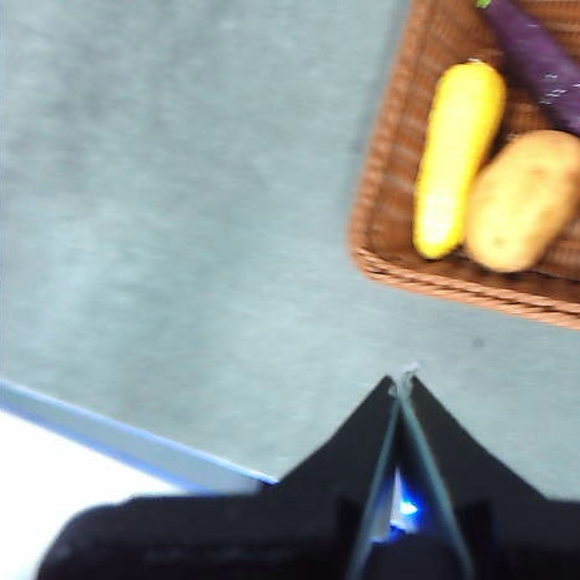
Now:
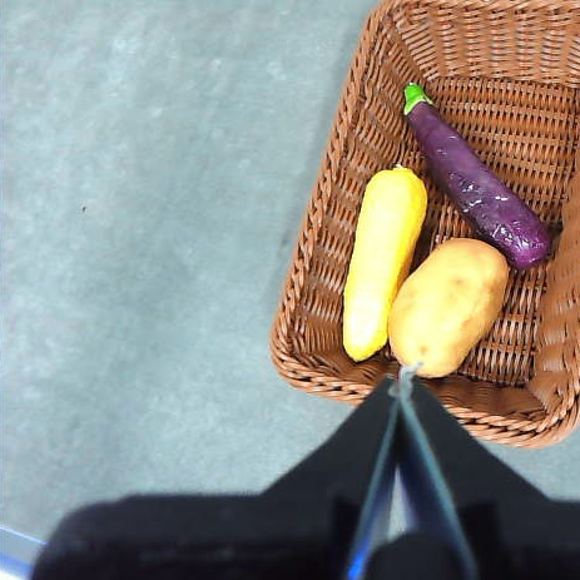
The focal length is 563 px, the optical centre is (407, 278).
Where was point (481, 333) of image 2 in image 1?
[561, 226]
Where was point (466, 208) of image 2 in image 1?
[546, 99]
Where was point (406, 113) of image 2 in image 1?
[483, 6]
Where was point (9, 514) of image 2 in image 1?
[104, 405]
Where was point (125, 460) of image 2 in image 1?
[212, 356]
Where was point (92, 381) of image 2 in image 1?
[178, 285]
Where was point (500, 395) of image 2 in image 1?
[577, 287]
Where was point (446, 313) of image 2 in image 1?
[525, 203]
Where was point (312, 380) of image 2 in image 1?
[389, 272]
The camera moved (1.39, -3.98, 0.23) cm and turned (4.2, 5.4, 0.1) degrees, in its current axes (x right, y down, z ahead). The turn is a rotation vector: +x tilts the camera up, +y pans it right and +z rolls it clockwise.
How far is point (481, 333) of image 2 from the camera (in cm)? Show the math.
Same point in image 1: (561, 226)
Lens distortion: small
Corrected for the turn = (561, 226) rotated by (-4.2, -5.4, -0.1) degrees = (505, 268)
Parallax in y = 268 - 333 = -65 px
Pixels from centre = 268 - 278 = -10 px
Depth = (focal length × move down - pixels from centre × move ahead) / parallax = (563 × (-3.98) - (-10) × 0.23) / (-65) = (-2240.74 - (-2.3)) / (-65) = -2238.44 / (-65) = 34.4 cm
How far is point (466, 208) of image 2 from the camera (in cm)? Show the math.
Same point in image 1: (546, 99)
Lens distortion: small
Corrected for the turn = (546, 99) rotated by (-4.2, -5.4, -0.1) degrees = (488, 146)
Parallax in y = 146 - 208 = -62 px
Pixels from centre = 146 - 278 = -132 px
Depth = (focal length × move down - pixels from centre × move ahead) / parallax = (563 × (-3.98) - (-132) × 0.23) / (-62) = (-2240.74 - (-30.36)) / (-62) = -2210.38 / (-62) = 35.7 cm
